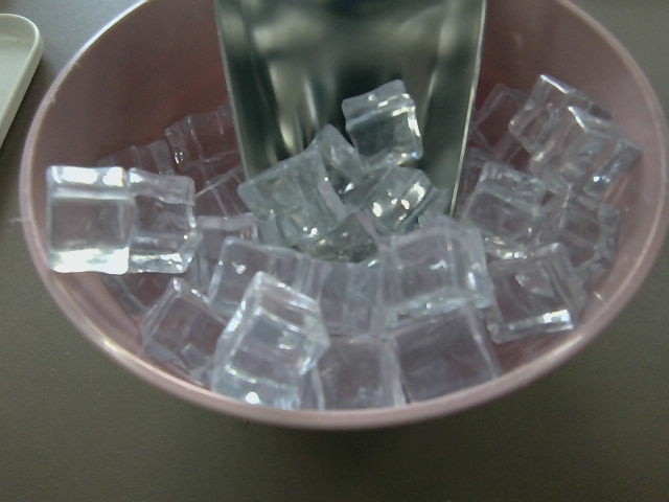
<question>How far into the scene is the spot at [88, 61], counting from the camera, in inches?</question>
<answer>about 6.9 in</answer>
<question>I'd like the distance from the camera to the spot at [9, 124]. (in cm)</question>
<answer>about 28.5 cm</answer>
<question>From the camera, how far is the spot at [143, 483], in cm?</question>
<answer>about 19.9 cm</answer>
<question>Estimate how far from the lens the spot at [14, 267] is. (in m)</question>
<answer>about 0.247 m</answer>
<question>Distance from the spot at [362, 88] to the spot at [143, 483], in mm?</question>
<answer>about 184 mm</answer>
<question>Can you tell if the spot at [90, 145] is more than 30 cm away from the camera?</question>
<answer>no</answer>
